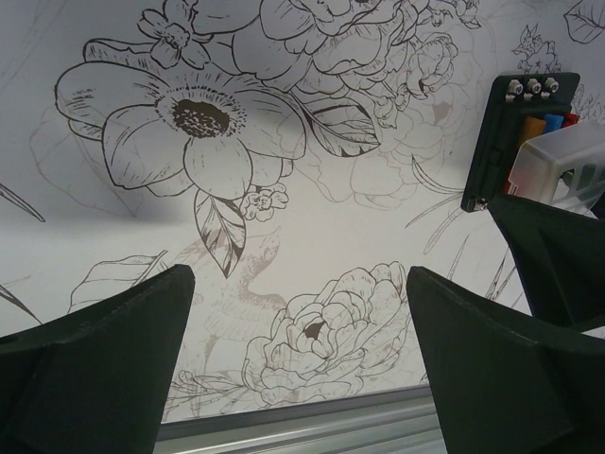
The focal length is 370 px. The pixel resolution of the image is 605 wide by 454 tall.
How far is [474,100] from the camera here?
8.24 inches

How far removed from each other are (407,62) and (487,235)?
15.8 cm

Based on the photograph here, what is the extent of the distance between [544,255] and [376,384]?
7.31 inches

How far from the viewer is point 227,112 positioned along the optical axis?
15.6cm

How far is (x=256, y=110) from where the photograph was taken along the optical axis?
0.160 metres

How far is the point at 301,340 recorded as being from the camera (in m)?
0.246

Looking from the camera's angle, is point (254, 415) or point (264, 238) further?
point (254, 415)

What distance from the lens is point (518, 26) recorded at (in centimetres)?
19.7

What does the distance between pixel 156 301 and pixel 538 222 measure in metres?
0.179

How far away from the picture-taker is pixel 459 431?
4.01 inches

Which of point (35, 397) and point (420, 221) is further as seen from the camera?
point (420, 221)

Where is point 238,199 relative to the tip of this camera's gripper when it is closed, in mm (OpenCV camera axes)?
(-24, -32, 28)

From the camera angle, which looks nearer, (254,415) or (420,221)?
(420,221)

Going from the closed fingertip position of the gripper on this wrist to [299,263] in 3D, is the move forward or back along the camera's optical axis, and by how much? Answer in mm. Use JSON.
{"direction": "forward", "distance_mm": 63}

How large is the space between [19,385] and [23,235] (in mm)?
111

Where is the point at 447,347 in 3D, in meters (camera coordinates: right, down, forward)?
(0.043, 0.036, 0.110)

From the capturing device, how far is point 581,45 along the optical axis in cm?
22.4

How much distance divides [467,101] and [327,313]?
15.3 cm

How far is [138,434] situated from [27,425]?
4.4 cm

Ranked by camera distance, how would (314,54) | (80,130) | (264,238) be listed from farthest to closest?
(264,238) → (314,54) → (80,130)

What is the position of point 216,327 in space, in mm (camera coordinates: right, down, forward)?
(-49, 56, 210)

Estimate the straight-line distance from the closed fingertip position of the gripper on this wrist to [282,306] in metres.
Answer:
0.080

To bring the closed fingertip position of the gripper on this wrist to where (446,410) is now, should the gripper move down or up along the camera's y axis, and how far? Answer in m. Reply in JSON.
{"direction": "down", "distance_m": 0.037}

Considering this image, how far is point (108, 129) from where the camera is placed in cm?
14.0

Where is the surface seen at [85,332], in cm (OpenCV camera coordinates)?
(-4.7, 2.2, 7.9)

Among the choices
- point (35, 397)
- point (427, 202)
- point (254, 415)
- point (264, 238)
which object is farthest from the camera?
point (254, 415)

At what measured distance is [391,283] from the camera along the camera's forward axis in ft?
0.844
